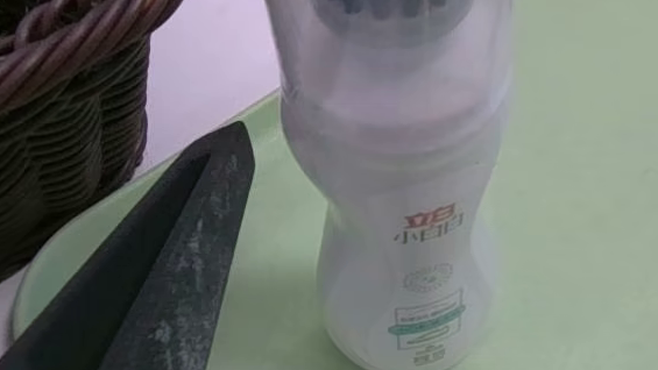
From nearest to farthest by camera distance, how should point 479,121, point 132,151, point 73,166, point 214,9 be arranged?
1. point 479,121
2. point 73,166
3. point 132,151
4. point 214,9

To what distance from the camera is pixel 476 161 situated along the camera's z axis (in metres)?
0.136

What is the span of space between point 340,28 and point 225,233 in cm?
3.5

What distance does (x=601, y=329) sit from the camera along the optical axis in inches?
8.51

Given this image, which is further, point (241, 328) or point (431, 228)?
point (241, 328)

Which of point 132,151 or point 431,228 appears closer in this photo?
point 431,228

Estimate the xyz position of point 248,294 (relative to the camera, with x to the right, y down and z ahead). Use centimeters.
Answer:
(-2.3, 3.4, 23.9)

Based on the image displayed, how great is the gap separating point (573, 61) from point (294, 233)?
4.98 inches

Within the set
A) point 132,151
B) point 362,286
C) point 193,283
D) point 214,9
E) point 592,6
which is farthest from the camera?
point 214,9

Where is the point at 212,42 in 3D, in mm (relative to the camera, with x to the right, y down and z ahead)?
(-44, -56, 309)

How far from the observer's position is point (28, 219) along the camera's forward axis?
23.4cm

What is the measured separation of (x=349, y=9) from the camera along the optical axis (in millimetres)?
105

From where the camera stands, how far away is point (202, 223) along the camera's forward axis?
0.105 m

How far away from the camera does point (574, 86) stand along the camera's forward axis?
27.2 centimetres

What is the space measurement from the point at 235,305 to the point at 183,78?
0.102 meters

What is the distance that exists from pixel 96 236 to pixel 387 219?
0.136m

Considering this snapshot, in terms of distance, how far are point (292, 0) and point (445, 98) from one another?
1.08 inches

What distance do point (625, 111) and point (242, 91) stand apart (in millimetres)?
143

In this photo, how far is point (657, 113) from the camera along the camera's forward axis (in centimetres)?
26.0

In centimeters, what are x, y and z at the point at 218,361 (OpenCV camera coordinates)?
(-3.1, 5.1, 22.7)

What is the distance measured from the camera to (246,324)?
233mm

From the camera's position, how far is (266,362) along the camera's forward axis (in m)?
0.225

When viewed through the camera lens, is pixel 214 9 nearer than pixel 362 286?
No
